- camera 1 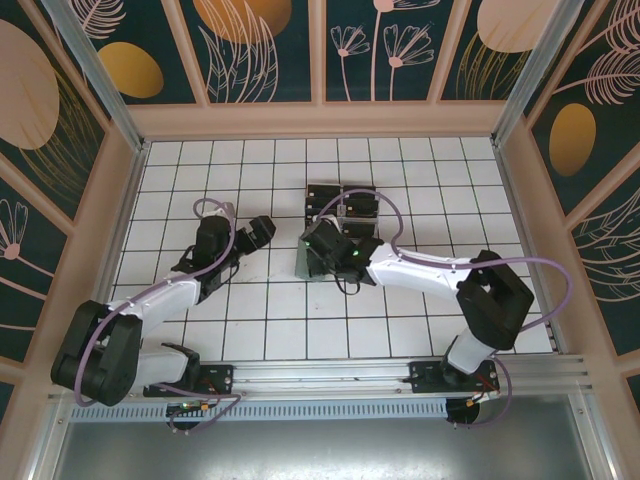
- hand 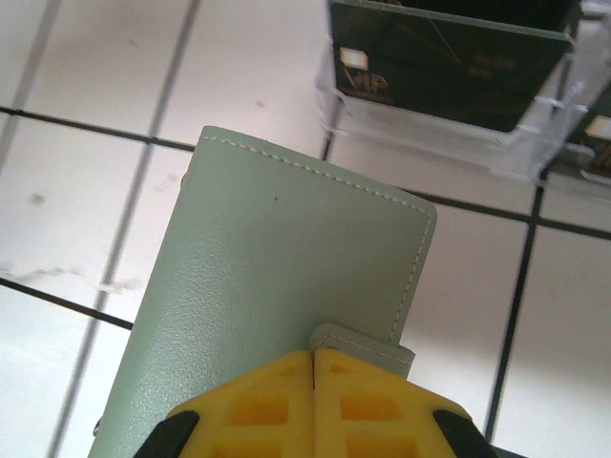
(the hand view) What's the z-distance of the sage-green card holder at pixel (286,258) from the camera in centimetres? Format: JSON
{"answer_cm": 9.8}
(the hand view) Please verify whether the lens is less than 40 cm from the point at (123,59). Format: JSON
{"answer": true}
